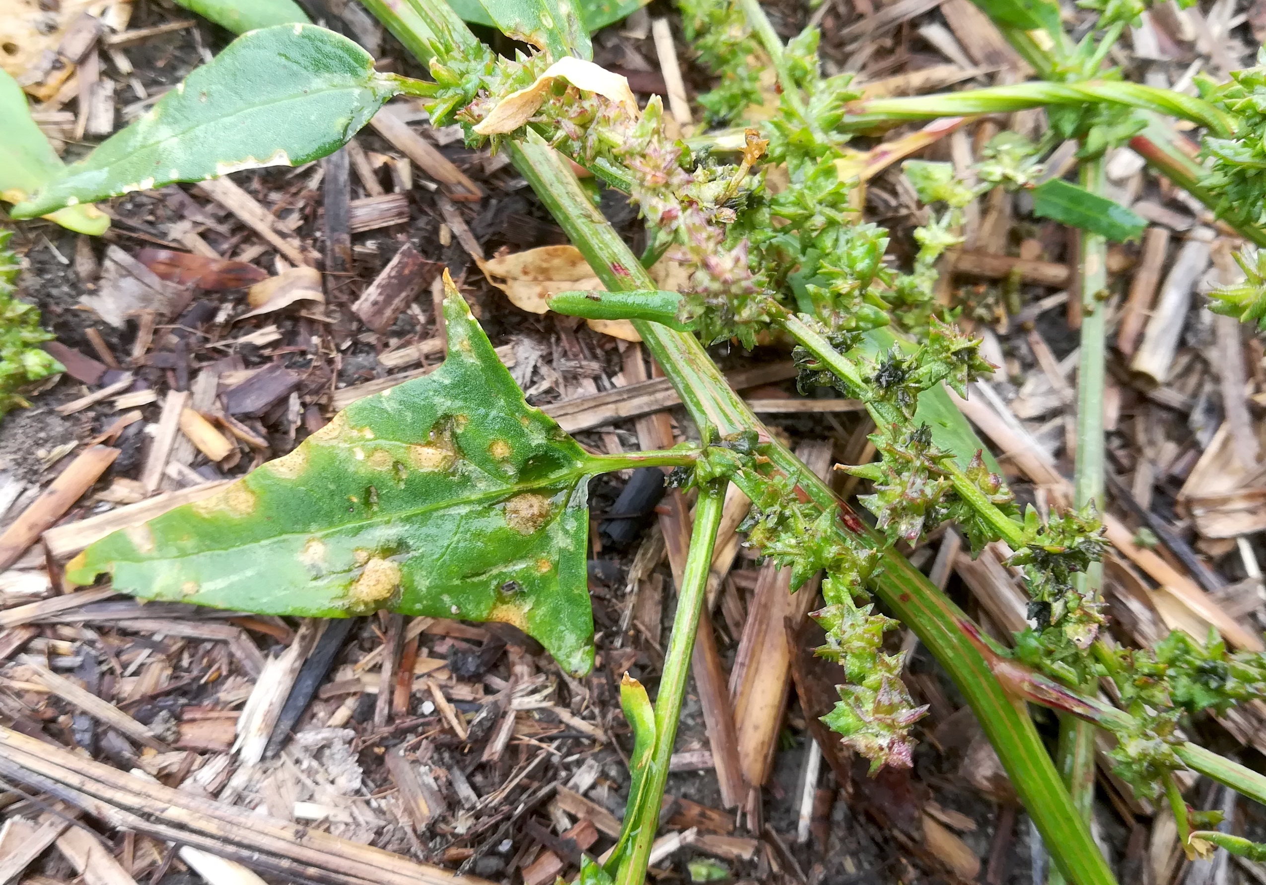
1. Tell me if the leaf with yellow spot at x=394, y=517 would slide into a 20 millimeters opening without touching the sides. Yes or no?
no
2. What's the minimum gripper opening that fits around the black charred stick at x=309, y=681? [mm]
3 millimeters
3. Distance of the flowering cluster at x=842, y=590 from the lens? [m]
0.084 meters
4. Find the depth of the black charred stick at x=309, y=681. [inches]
4.2 inches
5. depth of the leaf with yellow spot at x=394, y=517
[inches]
3.9 inches
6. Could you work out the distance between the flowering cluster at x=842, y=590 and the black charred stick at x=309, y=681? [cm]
6.4 centimeters
